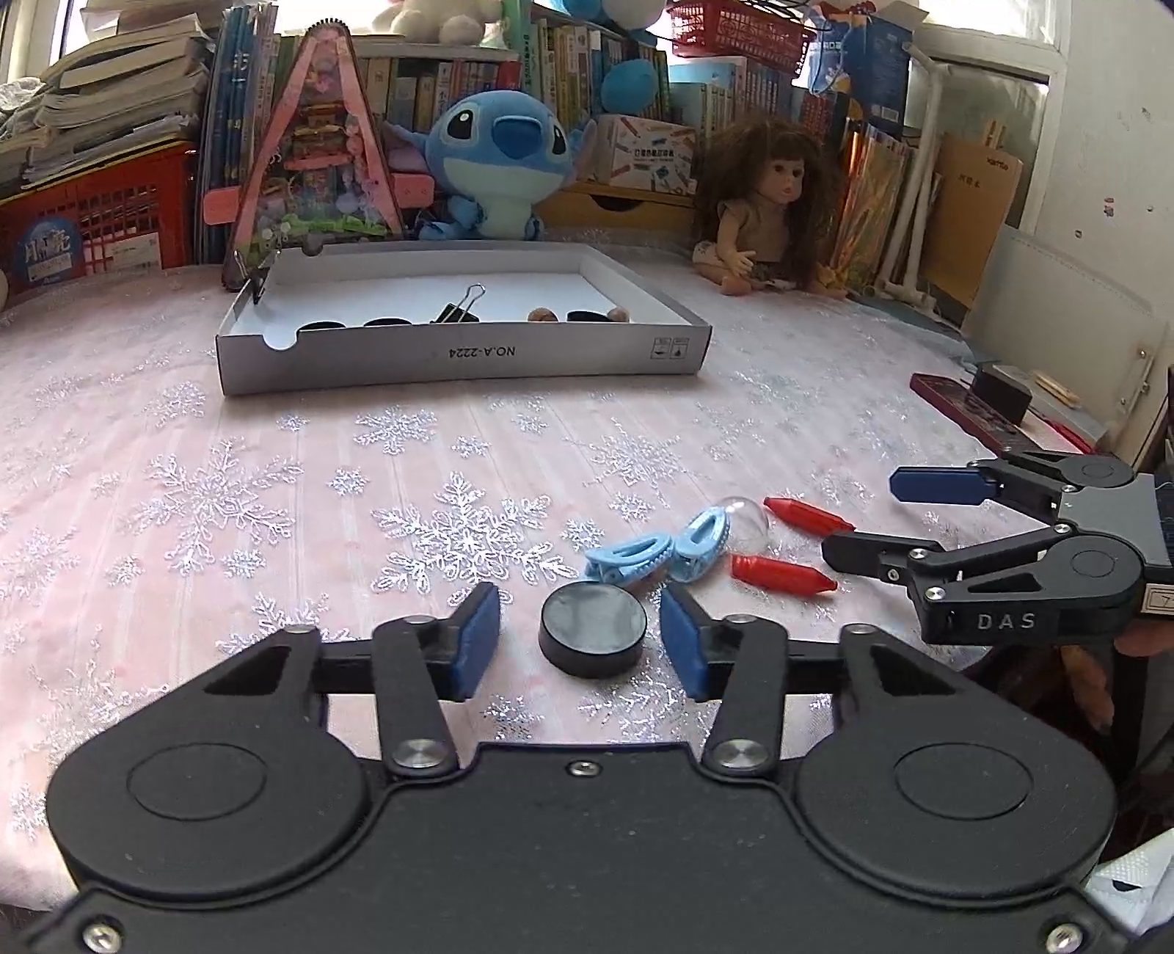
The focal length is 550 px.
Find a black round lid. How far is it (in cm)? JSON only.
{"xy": [593, 627], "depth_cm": 16.2}
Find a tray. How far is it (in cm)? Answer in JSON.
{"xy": [344, 286], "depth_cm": 41.9}
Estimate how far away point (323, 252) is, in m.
0.421
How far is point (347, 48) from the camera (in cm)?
32.9
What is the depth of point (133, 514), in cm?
17.0
